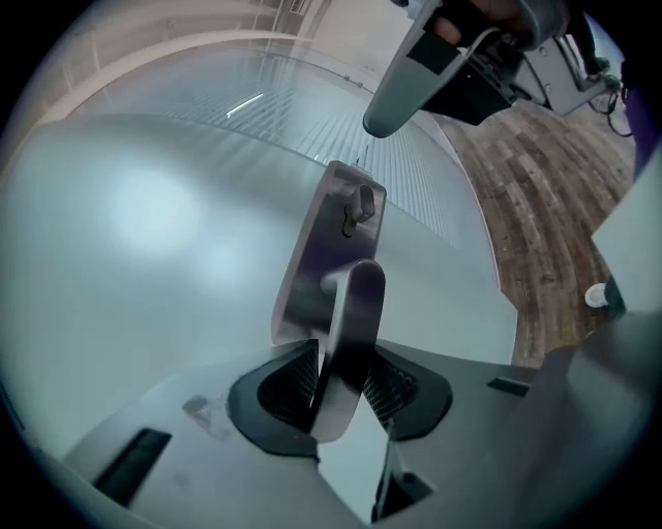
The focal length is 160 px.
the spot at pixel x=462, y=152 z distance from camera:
1018 mm
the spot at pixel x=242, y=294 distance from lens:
198 mm
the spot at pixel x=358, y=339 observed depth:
85 mm
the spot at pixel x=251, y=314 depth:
196 mm
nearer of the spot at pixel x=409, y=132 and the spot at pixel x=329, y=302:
the spot at pixel x=329, y=302
